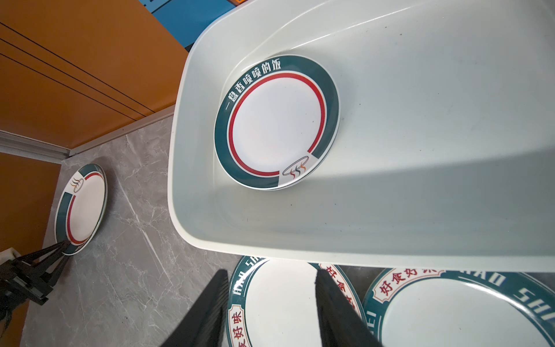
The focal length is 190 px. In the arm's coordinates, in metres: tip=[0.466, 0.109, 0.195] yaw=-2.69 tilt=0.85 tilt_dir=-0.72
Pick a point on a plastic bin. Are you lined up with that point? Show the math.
Plastic bin: at (192, 210)
Where the gripper would land if lowered vertically: (310, 257)
Gap right in the picture: about -0.166 m
Gap up in the picture: about 0.048 m
Picture right, in the arm's axes = (cos(yaw), sin(yaw)) = (cos(-2.69), sin(-2.69)) = (-0.900, -0.436)
Picture up, in the arm's axes = (-sin(yaw), cos(yaw)) = (0.436, -0.900)
Move = gap right * picture right + gap up * picture up = -0.166 * (-0.900, -0.436) + 0.048 * (0.436, -0.900) = (0.170, 0.029) m
New position = tip + move = (0.466, 0.109) + (0.170, 0.029) = (0.636, 0.138) m
Length of the move = sqrt(0.170^2 + 0.029^2) = 0.172 m
Lined up (within 0.02 m)? 0.172 >= 0.02, so no
